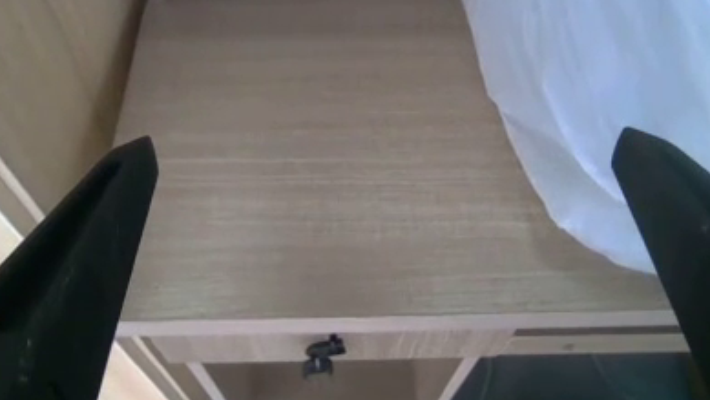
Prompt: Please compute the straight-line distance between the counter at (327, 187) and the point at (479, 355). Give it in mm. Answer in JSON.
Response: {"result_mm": 205}

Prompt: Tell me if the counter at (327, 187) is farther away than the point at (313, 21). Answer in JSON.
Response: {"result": false}

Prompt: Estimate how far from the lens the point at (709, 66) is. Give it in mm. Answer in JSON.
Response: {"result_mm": 335}

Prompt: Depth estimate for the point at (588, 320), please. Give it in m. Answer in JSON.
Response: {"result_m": 0.410}

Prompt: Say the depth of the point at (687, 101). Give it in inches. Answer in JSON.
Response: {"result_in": 13.6}

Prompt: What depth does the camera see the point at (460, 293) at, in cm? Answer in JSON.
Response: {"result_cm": 40.3}

